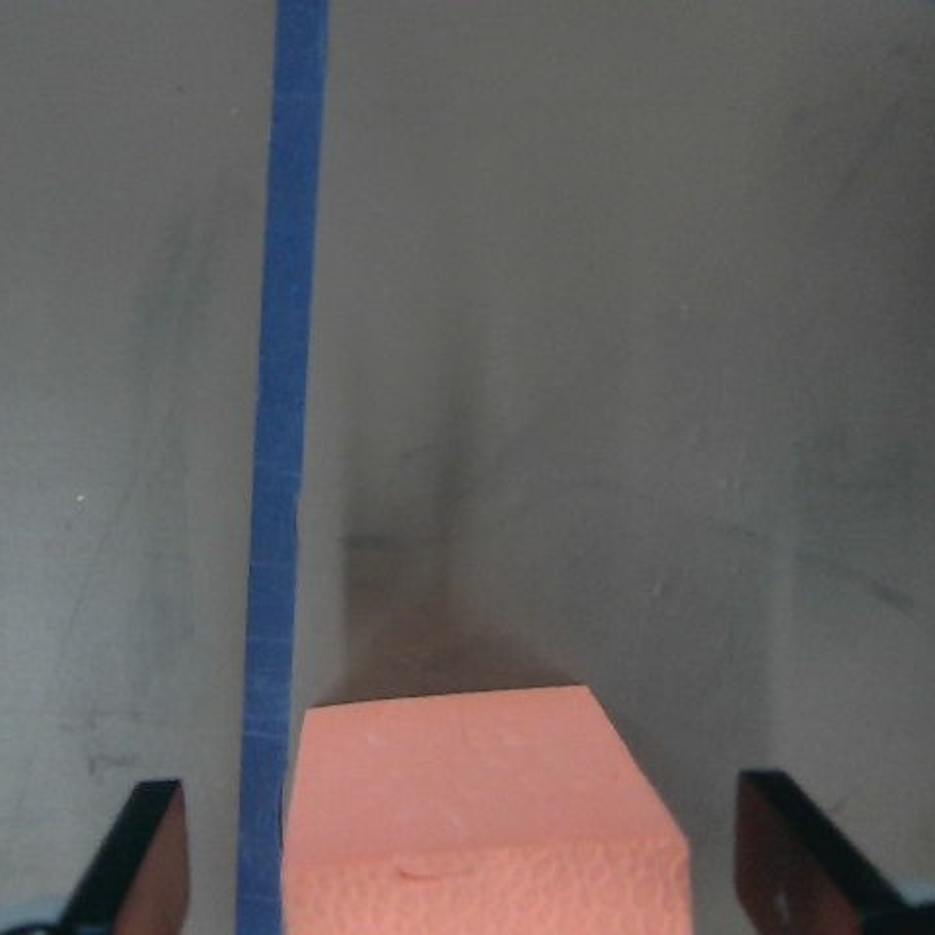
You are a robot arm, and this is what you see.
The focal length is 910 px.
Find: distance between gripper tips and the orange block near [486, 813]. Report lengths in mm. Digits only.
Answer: 19
